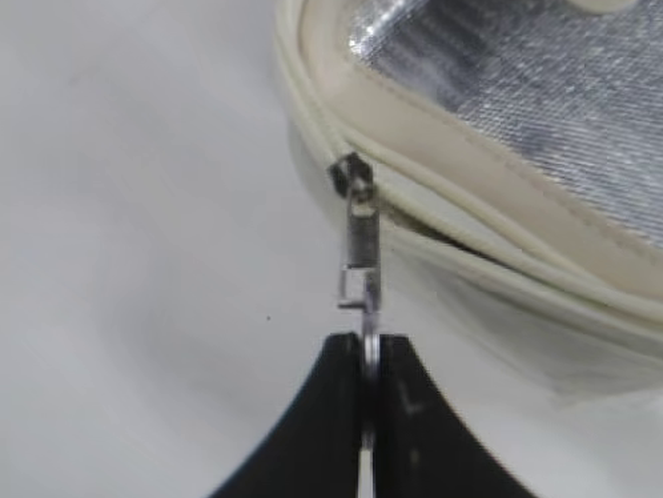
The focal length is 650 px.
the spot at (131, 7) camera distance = 35 centimeters
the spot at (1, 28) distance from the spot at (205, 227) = 18 centimeters
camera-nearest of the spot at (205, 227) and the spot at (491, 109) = The spot at (491, 109)
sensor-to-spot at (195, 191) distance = 31 centimeters
